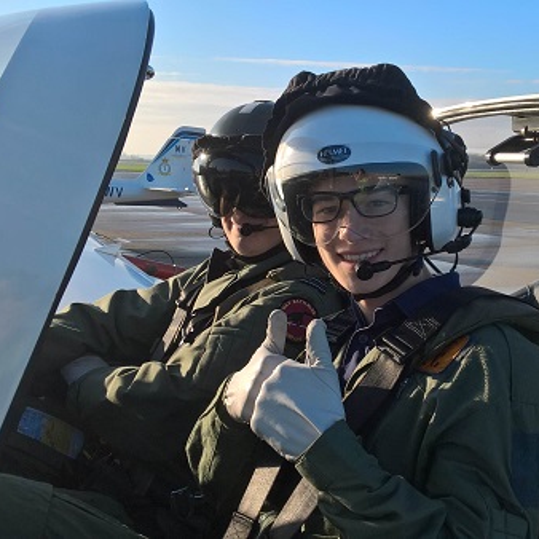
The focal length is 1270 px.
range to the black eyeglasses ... 165 cm
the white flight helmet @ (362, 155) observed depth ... 164 cm
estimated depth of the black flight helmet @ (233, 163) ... 216 cm
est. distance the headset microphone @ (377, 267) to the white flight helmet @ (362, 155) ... 15 cm
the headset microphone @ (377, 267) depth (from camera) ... 166 cm
